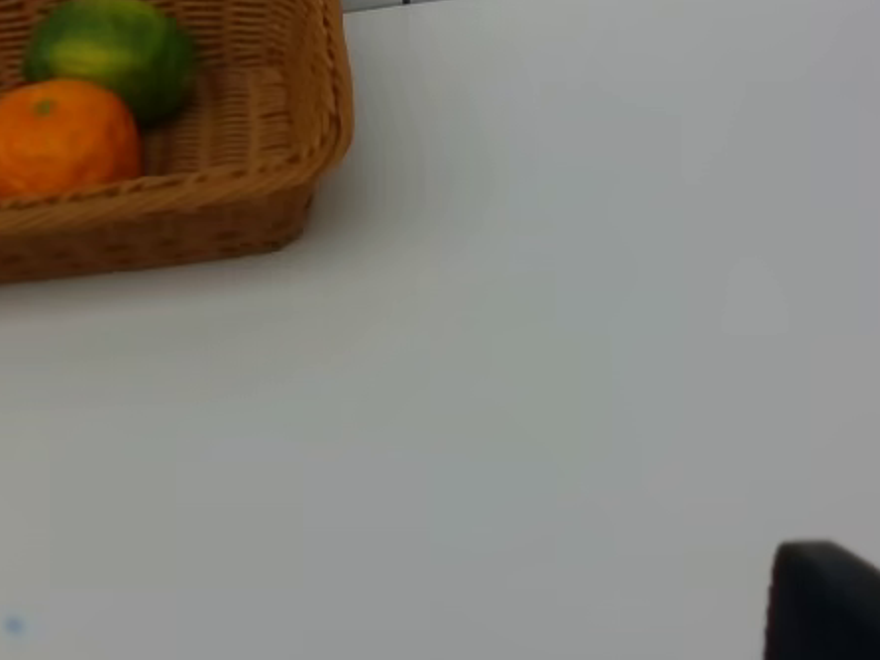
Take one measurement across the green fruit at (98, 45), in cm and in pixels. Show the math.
Actual size ≈ 7.7 cm
Endpoints: (42, 23), (193, 83)
Size in the image = sqrt((193 - 42)^2 + (83 - 23)^2) = 162 px
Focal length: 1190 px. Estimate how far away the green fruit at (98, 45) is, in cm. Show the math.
Depth = focal length * actual size / size in the image = 1190 * 7.7 / 162 = 56.6 cm
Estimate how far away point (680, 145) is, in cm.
56.2
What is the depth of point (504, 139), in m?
0.58
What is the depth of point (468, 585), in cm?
42.1
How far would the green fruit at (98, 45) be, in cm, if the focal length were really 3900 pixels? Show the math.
Depth = focal length * actual size / size in the image = 3900 * 7.7 / 162 = 185.4 cm
